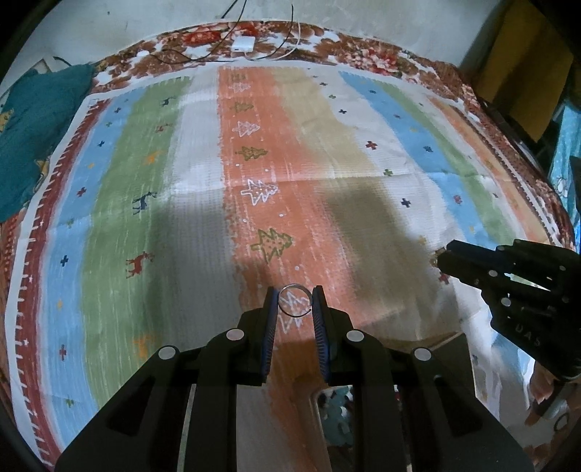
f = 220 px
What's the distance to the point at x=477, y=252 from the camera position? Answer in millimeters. It's roughly 124 mm from the lens.
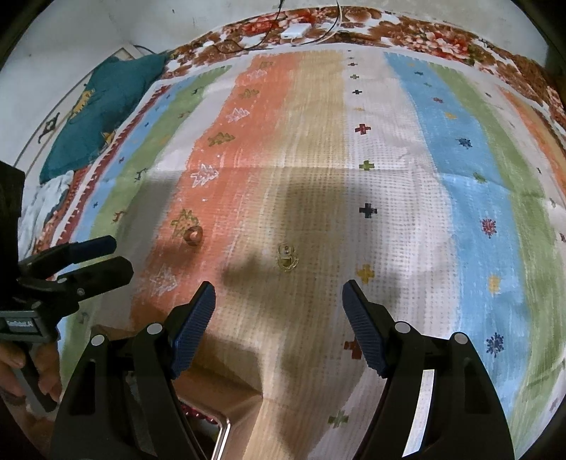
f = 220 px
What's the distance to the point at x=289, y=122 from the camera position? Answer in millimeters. It's roughly 270 mm from the lens.
